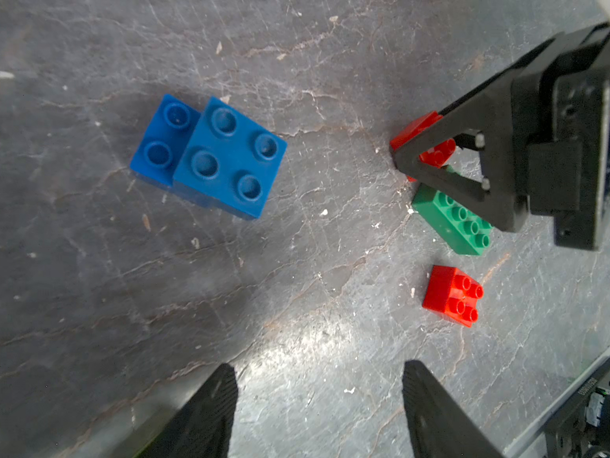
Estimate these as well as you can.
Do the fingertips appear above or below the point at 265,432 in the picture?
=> above
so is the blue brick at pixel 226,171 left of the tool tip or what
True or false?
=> true
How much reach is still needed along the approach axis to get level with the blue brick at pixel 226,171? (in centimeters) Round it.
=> around 3 cm
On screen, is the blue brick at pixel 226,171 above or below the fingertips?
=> above
